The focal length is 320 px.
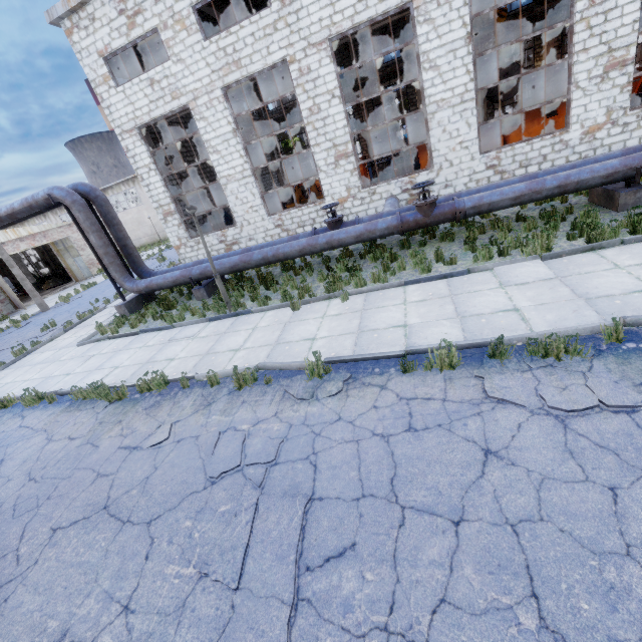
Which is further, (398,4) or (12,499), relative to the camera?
(398,4)

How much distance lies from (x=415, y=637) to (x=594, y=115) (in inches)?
594

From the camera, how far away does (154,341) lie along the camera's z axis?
1005 cm

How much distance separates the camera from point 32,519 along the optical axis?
15.9 ft

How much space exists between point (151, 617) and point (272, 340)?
517 centimetres

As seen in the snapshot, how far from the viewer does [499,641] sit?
2348 millimetres

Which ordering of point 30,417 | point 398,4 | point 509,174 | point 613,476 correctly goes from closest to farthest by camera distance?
point 613,476, point 30,417, point 398,4, point 509,174

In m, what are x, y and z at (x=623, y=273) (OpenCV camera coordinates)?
(5.55, -0.87, 5.89)

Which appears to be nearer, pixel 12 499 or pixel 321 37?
pixel 12 499

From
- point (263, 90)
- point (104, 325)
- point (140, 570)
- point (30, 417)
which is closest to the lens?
point (140, 570)

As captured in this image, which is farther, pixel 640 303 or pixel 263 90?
pixel 263 90

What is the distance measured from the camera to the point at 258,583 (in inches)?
123

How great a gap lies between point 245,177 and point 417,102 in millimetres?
19438

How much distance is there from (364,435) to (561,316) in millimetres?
3861

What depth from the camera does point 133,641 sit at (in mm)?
3033

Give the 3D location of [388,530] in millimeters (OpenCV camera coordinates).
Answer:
(682, 2106, 3232)

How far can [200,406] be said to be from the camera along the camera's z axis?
614 cm

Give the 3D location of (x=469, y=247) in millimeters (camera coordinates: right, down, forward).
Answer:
(4140, -2049, 8922)

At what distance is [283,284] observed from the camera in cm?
1015

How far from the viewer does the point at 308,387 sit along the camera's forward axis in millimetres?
5613

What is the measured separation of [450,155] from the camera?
12203mm

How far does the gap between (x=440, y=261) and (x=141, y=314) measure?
36.6 feet

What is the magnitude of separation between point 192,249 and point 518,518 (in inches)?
668
